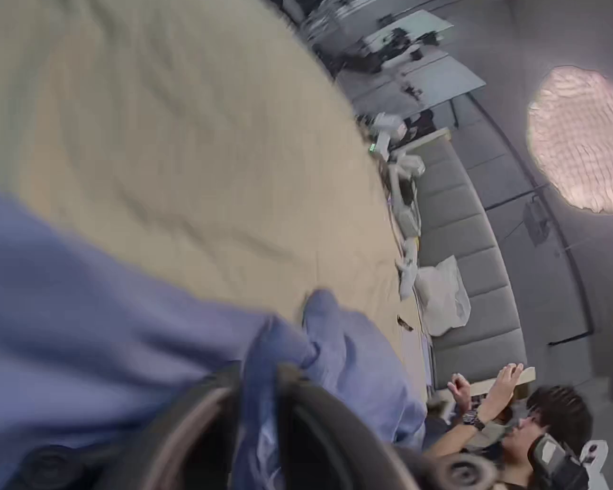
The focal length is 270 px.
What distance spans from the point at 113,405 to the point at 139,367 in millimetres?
22

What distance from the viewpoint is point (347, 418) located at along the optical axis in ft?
0.21

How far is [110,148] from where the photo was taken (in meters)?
0.12

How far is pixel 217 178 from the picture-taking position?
192 mm

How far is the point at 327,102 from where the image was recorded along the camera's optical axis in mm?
665

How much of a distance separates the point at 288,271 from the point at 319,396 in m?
0.17

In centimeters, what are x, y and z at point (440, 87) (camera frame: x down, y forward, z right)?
(-172.5, 246.4, 155.2)

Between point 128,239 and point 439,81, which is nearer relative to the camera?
point 128,239

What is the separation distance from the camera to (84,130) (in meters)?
0.10

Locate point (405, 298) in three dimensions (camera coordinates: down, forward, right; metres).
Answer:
(0.131, 0.636, 0.248)

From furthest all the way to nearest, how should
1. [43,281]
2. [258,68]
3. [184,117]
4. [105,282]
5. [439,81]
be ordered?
[439,81] > [258,68] > [184,117] > [105,282] > [43,281]

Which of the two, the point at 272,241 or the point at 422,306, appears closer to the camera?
the point at 272,241

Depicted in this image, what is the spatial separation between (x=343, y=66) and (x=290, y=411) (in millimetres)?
2980

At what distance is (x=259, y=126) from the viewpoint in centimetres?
27.8

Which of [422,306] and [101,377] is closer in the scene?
[101,377]

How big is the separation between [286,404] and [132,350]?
2.77 inches

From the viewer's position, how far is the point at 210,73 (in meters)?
0.23

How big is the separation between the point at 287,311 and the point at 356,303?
159mm

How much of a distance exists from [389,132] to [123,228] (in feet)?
3.48

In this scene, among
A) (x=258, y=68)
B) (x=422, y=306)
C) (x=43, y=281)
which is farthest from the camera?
(x=422, y=306)

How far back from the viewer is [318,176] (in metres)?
0.38

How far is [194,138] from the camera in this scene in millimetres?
181

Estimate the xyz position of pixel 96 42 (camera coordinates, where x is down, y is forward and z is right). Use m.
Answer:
(-0.148, 0.112, -0.140)
